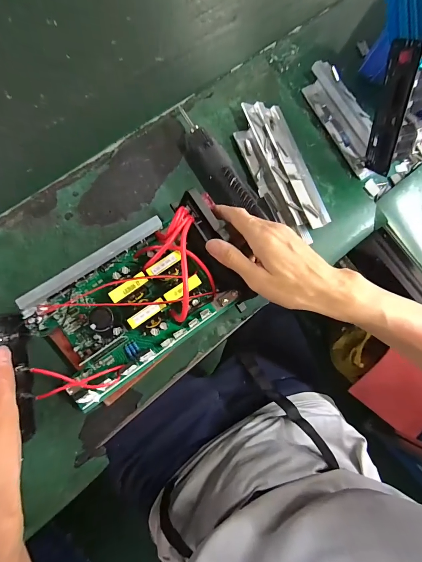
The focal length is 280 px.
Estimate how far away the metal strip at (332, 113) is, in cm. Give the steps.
Opposite edges: (311, 84), (370, 175)
Actual span ~ 15.6 cm
Span in pixels = sqrt((370 - 311)**2 + (175 - 84)**2) = 108 px
Distance from the camera = focal length * actual span / span in pixels = 280 * 15.6 / 108 = 40.4 cm
